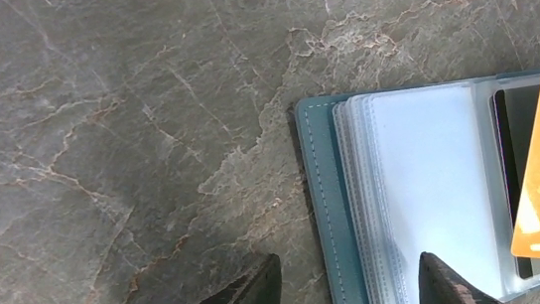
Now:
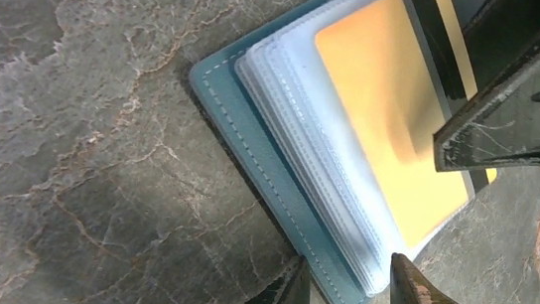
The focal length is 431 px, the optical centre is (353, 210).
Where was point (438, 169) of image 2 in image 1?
moved
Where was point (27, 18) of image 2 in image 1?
[242, 122]
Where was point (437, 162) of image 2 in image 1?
moved
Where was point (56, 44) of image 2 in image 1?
[257, 138]
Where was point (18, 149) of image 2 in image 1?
[230, 211]
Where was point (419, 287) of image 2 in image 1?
on the gripper
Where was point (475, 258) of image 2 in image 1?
out of view
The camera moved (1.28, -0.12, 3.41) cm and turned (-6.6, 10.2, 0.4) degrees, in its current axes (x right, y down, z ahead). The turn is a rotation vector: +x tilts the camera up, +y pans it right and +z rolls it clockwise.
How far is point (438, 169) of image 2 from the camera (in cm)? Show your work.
In image 1: it moved, so can't triangulate
Depth by eye: about 14.5 cm
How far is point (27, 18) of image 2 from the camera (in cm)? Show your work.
In image 1: (242, 122)
Lens distortion: small
Corrected for the turn = (242, 122) rotated by (6.6, -10.2, -0.4) degrees = (149, 62)
Parallax in x = 149 - 27 = 122 px
Pixels from centre = 149 - 353 = -204 px
Depth = (focal length * move right - pixels from centre * move ahead) / parallax = (431 * 1.28 - (-204) * 3.41) / 122 = (551.68 - (-695.64)) / 122 = 1247.32 / 122 = 10.2 cm
